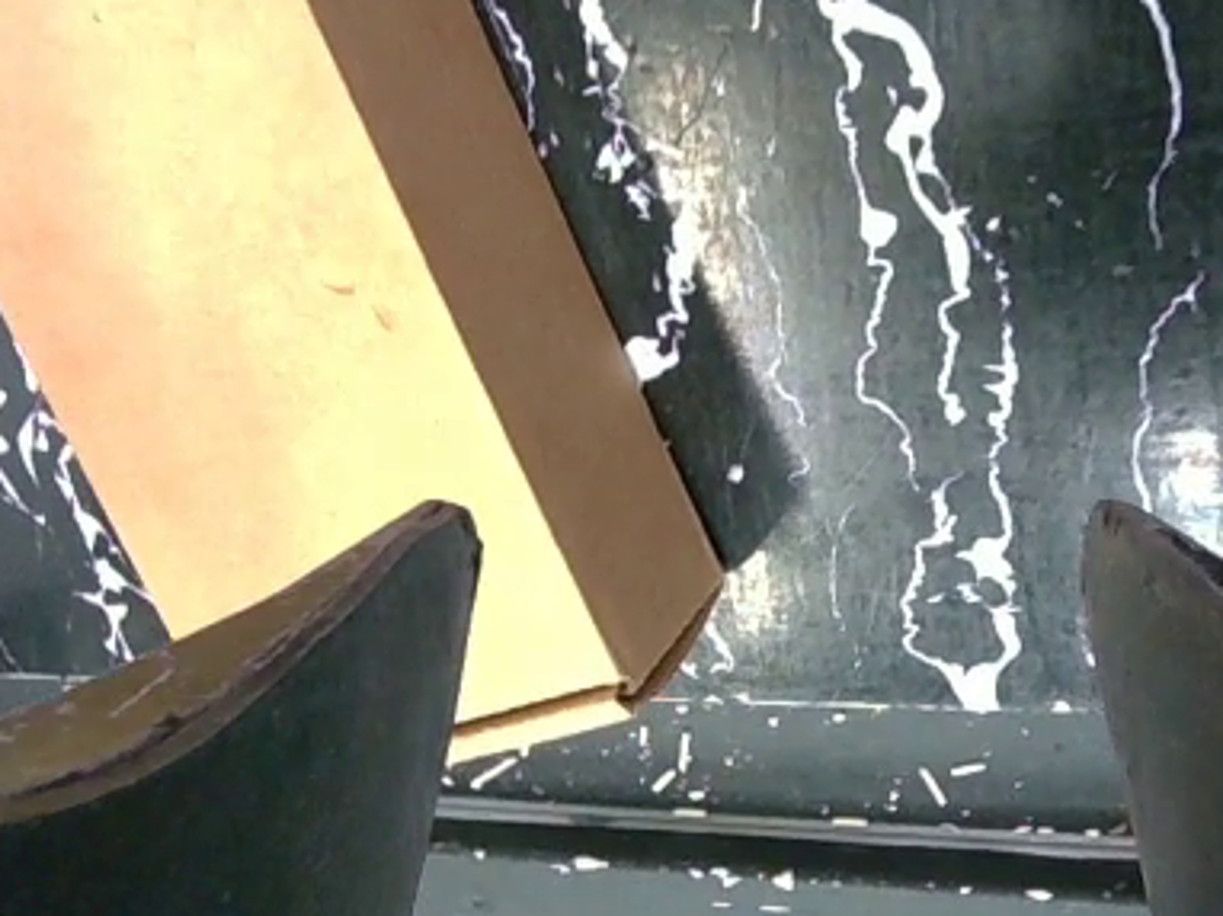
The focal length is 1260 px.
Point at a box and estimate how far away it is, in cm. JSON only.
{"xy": [161, 17], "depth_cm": 20.5}
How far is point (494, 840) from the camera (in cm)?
31.2
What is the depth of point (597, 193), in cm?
25.0
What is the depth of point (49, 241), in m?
0.225
